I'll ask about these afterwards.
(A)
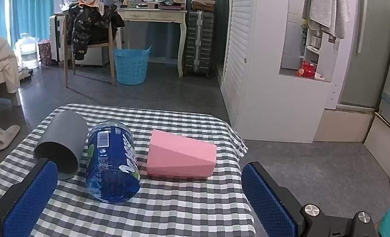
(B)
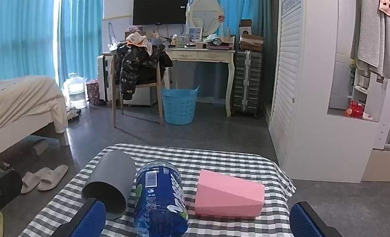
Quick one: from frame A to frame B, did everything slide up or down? down
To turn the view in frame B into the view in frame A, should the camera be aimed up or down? down
